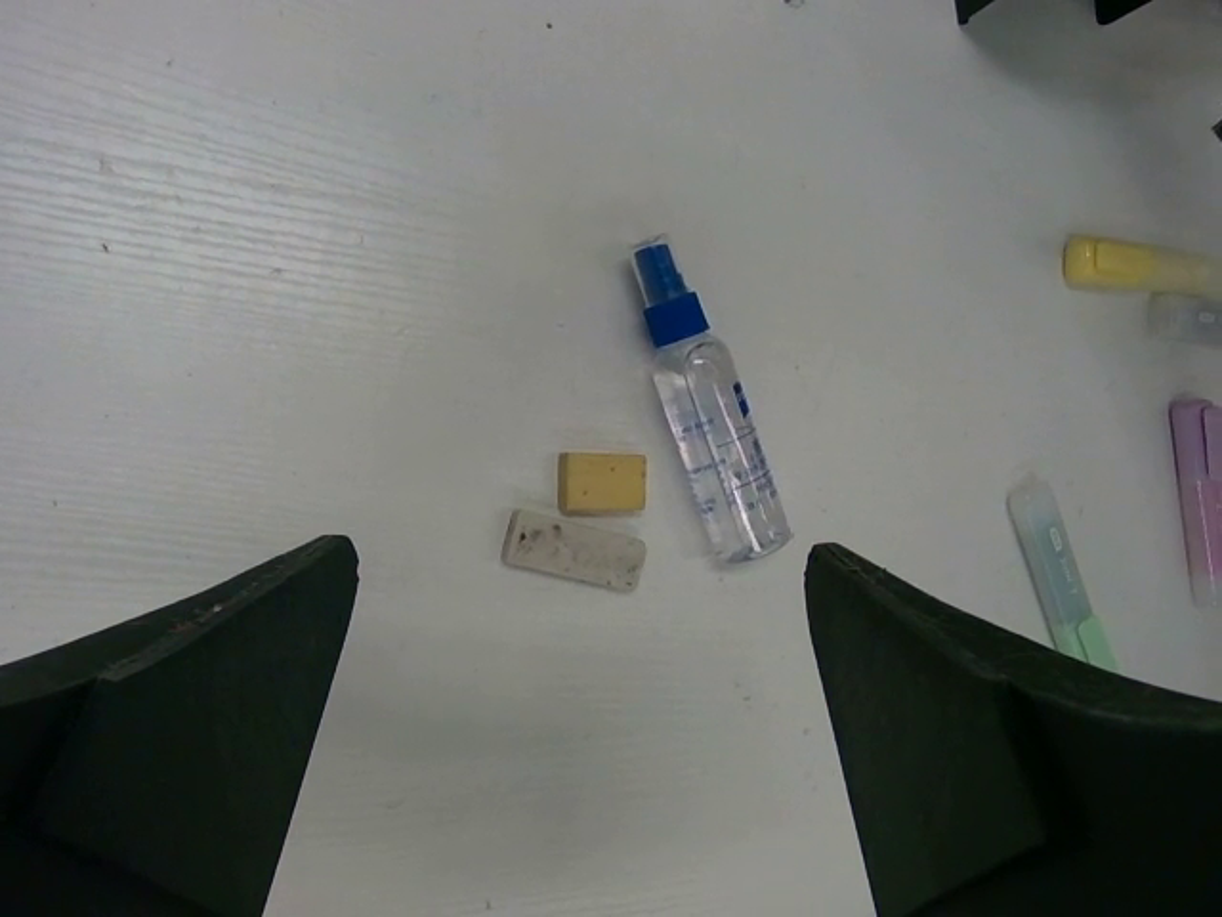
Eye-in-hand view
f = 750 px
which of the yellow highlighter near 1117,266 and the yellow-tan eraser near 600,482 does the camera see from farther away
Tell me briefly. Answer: the yellow highlighter
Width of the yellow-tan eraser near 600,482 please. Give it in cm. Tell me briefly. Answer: About 2.3cm.
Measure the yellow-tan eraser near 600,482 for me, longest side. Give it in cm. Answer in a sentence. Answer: It's about 3.4cm long.
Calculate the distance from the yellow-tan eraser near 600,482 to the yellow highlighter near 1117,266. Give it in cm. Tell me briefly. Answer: Somewhere around 30.1cm.
